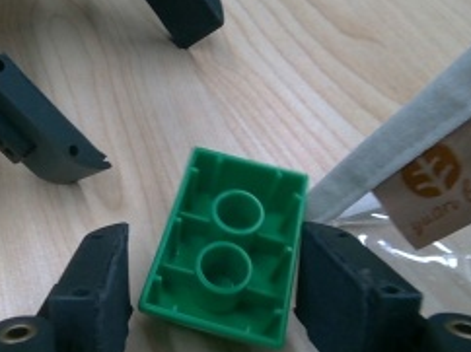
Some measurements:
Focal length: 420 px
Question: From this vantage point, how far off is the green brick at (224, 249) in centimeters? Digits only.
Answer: 8.8

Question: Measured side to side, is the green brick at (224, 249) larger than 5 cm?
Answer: no

